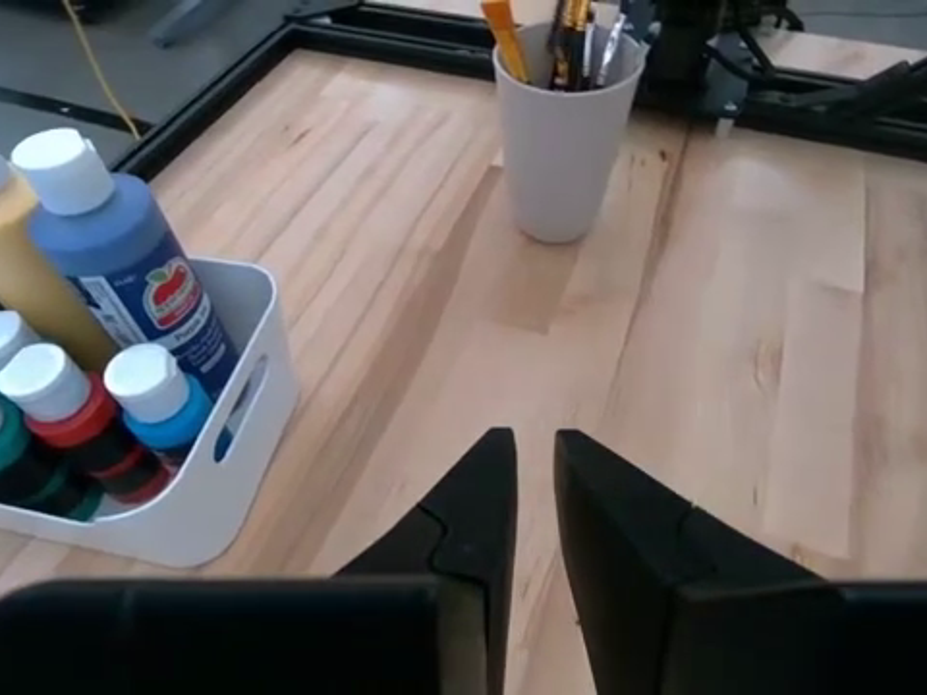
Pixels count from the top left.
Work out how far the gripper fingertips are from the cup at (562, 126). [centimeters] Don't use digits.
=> Twenty-nine centimetres.
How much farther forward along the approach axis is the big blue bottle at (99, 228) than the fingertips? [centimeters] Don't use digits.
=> Fifteen centimetres.
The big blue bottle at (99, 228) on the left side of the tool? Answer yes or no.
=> Yes.
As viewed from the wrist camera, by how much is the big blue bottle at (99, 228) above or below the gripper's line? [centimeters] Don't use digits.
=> Two centimetres up.
